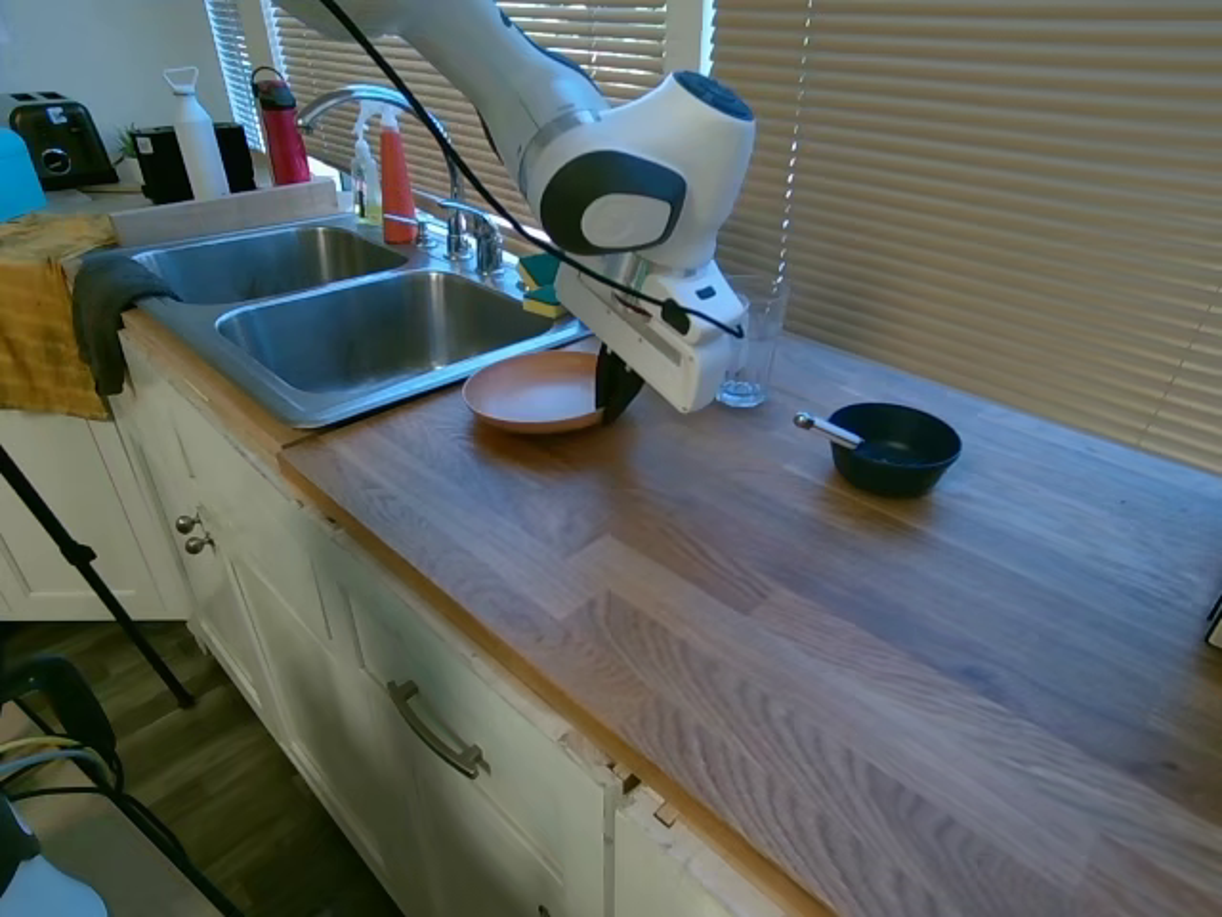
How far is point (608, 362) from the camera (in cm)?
73.7
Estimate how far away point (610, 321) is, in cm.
70.2
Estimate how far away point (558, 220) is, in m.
0.528
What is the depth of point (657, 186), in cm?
52.6
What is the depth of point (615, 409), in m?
0.758
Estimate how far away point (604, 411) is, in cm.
77.0
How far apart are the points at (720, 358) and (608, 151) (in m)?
0.205
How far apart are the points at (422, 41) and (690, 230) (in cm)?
22.9
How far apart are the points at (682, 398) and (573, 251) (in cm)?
17.7
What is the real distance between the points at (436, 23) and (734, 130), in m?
0.214
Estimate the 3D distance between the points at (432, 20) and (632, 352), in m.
0.308
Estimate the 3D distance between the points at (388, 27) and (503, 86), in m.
0.165
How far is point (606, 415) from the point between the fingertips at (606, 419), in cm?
2.0
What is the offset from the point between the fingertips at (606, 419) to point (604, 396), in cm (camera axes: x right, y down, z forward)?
-0.2, -2.2, -2.9
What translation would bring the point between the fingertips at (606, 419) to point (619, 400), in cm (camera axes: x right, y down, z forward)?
1.4, -1.7, -4.4
